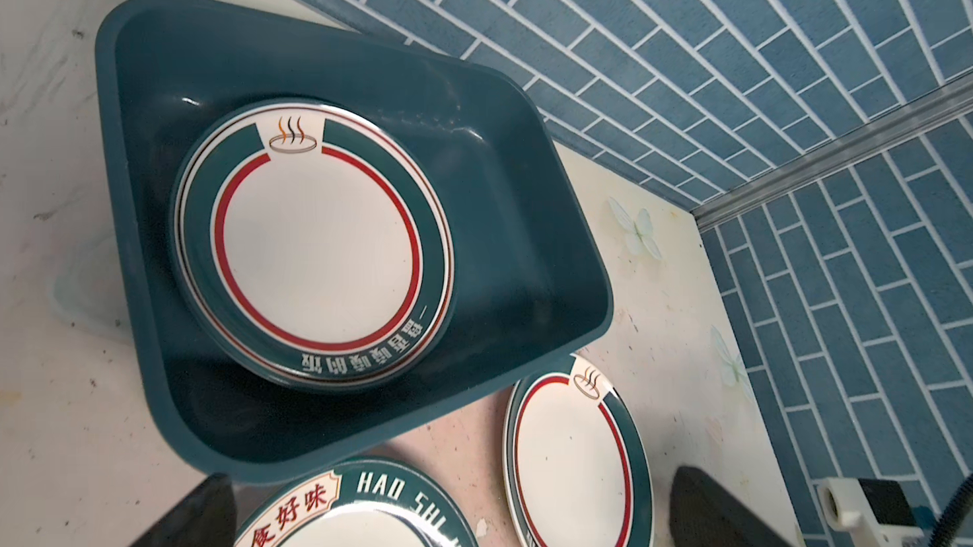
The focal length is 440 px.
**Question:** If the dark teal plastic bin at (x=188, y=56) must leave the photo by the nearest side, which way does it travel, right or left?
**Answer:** left

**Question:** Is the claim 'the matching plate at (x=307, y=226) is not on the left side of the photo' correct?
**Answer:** no

